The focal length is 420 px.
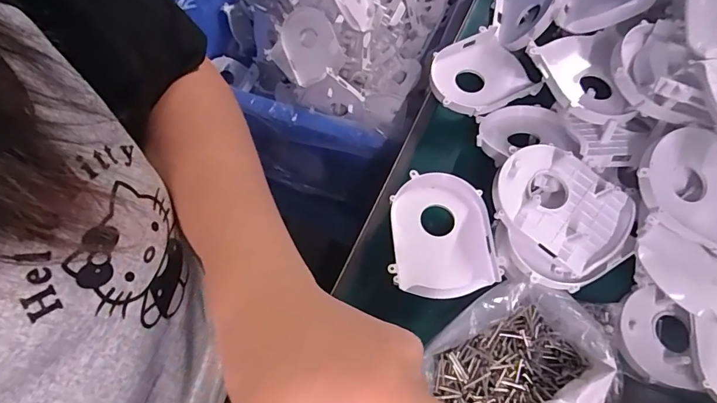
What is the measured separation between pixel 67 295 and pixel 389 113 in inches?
16.96

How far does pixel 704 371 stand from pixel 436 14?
22.28 inches

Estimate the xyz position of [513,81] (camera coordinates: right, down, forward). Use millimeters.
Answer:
(123, -95, 334)

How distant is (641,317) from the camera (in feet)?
0.878

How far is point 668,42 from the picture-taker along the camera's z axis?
26.0 centimetres

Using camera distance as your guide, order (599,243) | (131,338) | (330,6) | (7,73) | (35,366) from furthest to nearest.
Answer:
(330,6) > (599,243) > (131,338) > (35,366) > (7,73)

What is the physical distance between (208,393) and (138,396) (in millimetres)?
85

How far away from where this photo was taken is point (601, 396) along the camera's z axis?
22.8 cm

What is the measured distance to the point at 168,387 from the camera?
0.830 ft

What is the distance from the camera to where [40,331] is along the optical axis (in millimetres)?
174

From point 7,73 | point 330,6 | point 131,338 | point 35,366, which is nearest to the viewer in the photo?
point 7,73

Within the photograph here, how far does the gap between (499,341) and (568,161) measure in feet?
0.407

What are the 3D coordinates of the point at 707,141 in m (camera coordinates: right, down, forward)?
(0.212, -0.036, 0.253)

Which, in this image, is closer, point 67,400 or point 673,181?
point 67,400

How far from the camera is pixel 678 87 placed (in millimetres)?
227

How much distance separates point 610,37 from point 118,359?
365mm

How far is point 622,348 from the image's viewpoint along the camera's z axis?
263 millimetres

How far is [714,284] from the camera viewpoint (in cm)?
23.9

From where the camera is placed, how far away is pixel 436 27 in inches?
25.85

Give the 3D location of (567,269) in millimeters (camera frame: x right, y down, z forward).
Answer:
(127, 41, 254)

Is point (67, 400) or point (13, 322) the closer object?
point (13, 322)

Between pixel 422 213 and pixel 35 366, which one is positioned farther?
pixel 422 213

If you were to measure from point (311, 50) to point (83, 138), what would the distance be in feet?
1.222
